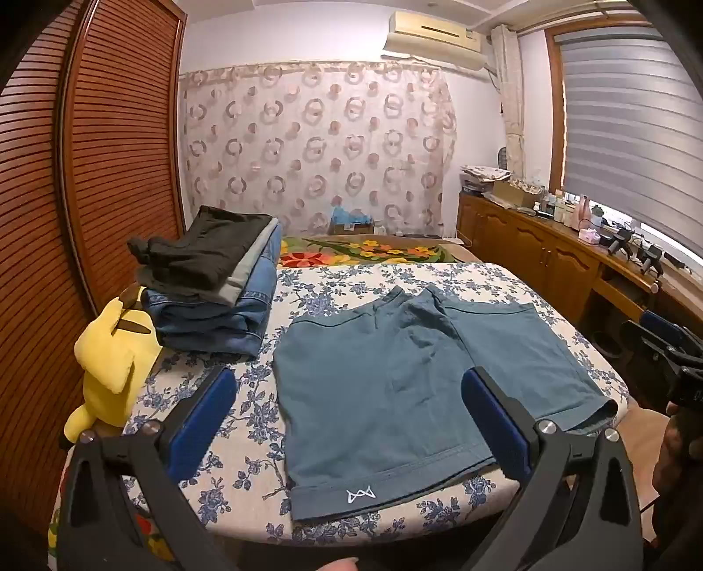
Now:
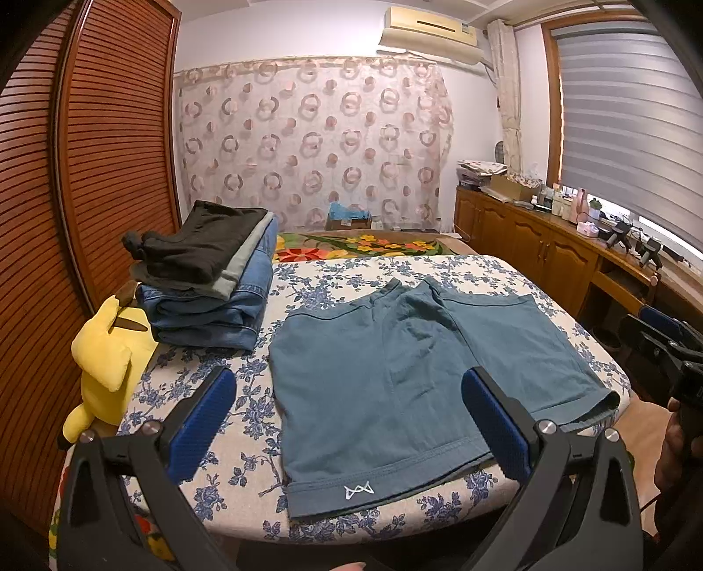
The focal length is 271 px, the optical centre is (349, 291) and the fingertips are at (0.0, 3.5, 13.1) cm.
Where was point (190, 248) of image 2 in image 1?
[196, 254]
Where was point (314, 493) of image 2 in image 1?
[316, 497]
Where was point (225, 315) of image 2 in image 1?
[229, 321]
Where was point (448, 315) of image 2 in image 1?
[449, 323]
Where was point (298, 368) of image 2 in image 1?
[301, 374]
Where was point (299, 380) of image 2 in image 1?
[303, 386]
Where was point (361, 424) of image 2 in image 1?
[362, 430]
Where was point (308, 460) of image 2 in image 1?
[311, 465]
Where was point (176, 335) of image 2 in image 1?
[181, 340]
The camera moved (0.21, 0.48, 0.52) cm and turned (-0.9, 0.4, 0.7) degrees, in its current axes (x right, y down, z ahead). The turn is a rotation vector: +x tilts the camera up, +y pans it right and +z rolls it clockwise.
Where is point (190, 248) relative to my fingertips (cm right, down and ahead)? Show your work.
Same point in image 1: (196, 254)
Lens distortion: too large to triangulate
Depth ~ 27.0 cm
Right of the camera ~ -18.2 cm
Down from the camera ~ -5.0 cm
From the fingertips = (right, down, depth) - fingertips = (-18.2, -5.0, 27.0) - (0.0, 3.5, 13.1) = (-18.2, -8.5, 13.9) cm
Between the fingers? no
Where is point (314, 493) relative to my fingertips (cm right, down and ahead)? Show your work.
Same point in image 1: (316, 497)
Lens distortion: too large to triangulate
Depth ~ 15.9 cm
Right of the camera ~ -2.6 cm
Down from the camera ~ 15.0 cm
From the fingertips = (right, down, depth) - fingertips = (-2.6, 15.0, 15.9) - (0.0, 3.5, 13.1) = (-2.6, 11.5, 2.8) cm
Between the fingers? no
